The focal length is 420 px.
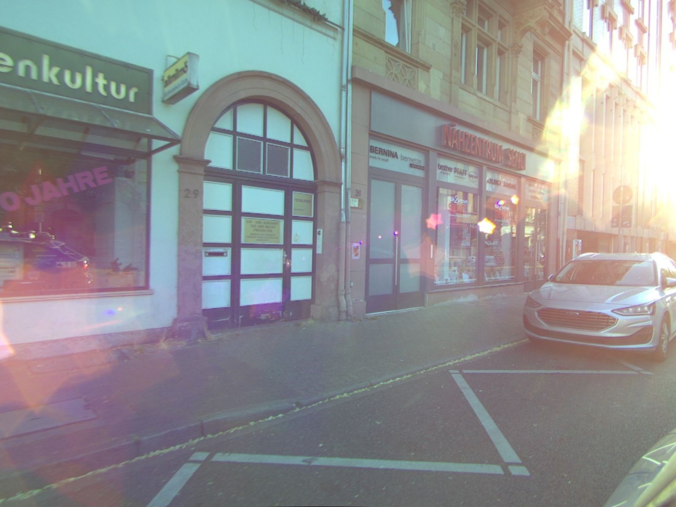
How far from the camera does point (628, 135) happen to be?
20940 mm

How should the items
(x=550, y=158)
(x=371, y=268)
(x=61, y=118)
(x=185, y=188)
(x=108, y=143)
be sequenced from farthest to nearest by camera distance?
(x=550, y=158)
(x=371, y=268)
(x=185, y=188)
(x=108, y=143)
(x=61, y=118)

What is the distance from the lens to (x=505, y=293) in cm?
1242

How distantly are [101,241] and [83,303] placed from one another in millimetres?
1765

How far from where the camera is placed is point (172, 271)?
577 cm

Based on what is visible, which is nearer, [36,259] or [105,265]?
[105,265]

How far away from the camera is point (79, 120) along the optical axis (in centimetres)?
403

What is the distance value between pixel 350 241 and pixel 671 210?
97.6 ft

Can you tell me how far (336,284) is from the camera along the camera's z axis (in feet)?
25.7

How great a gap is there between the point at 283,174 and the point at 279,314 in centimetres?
233

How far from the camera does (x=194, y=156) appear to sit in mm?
5781

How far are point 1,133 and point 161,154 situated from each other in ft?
5.68

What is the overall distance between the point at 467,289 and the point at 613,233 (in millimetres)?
14986

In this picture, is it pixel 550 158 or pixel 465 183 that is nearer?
pixel 465 183

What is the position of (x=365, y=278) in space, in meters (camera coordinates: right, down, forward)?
(0.54, 0.48, 8.37)

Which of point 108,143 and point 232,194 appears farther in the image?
point 232,194

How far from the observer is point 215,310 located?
6433 millimetres

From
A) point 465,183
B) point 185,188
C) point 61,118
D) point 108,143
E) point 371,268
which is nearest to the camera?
point 61,118

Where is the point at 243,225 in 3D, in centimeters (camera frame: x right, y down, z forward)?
(-154, -43, 672)

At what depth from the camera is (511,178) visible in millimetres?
12914

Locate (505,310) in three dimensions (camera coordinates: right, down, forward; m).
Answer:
(3.80, 1.25, 9.74)

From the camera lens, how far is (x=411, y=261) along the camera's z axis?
9771 millimetres

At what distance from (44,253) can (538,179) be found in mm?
14123
